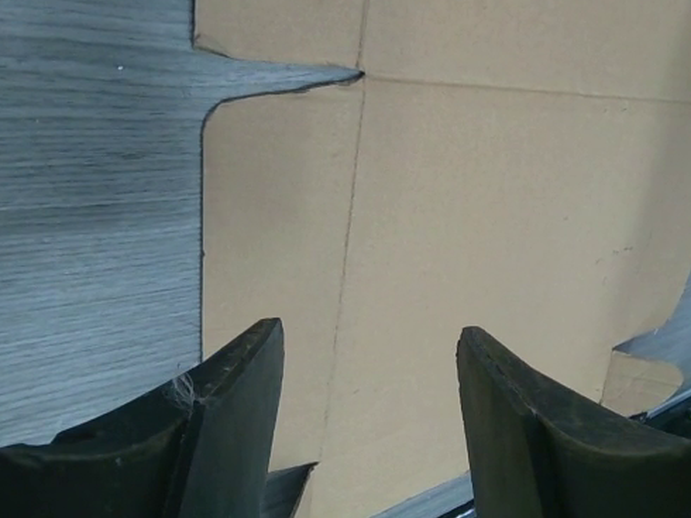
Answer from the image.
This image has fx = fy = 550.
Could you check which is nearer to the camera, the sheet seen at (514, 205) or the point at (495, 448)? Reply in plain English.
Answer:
When the sheet seen at (514, 205) and the point at (495, 448) are compared by distance to the camera, the closer is the point at (495, 448).
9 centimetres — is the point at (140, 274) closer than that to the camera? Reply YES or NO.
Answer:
NO
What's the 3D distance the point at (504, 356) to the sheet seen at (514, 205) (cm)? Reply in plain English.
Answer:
From the point at (504, 356) to the sheet seen at (514, 205) it is 17.5 centimetres.
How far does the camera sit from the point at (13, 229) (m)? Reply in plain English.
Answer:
The point at (13, 229) appears at a camera distance of 0.159 metres.
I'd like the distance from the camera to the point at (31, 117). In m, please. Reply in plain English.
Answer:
From where the picture was taken, the point at (31, 117) is about 0.150 metres away.
